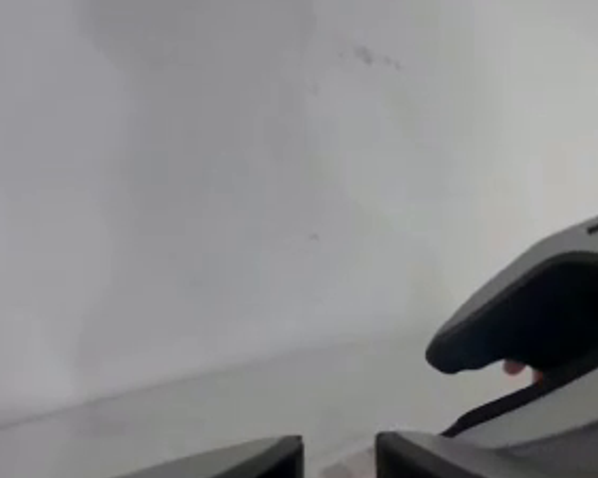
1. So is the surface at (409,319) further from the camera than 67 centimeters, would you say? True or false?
False.
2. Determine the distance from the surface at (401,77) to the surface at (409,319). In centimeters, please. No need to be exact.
The direct distance between the surface at (401,77) and the surface at (409,319) works out to 30 centimeters.
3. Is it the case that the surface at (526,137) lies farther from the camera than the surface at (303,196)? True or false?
True.
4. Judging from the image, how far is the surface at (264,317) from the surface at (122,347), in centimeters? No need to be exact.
The real-world distance between the surface at (264,317) and the surface at (122,347) is approximately 14 centimeters.
